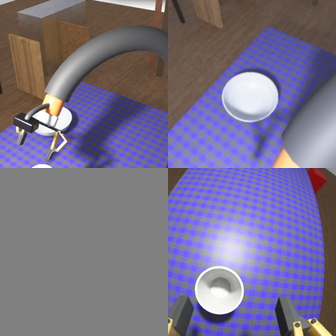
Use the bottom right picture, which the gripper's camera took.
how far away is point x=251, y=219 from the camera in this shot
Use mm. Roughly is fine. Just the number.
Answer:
341
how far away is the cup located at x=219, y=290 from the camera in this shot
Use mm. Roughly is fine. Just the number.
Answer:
264
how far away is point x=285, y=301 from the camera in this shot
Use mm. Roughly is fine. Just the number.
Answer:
92
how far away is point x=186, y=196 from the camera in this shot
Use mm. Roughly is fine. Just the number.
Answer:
309
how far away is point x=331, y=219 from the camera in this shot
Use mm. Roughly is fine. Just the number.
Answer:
1933
